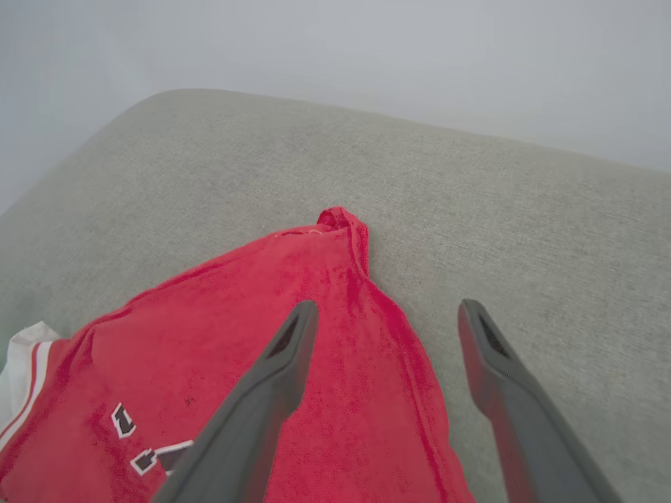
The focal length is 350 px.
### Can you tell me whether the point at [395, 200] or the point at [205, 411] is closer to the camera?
The point at [205, 411]

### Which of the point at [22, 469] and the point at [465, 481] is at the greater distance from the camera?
The point at [22, 469]

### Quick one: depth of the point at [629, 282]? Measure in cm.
About 21 centimetres

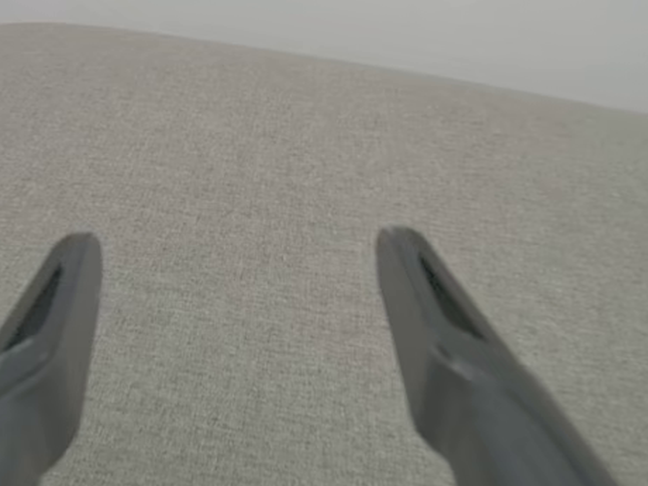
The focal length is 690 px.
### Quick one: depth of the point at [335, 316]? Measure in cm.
About 28 centimetres

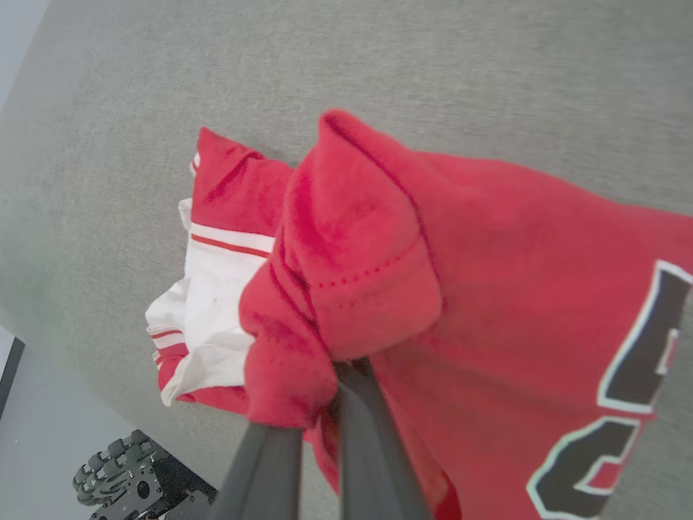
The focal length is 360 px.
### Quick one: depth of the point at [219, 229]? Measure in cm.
About 20 centimetres

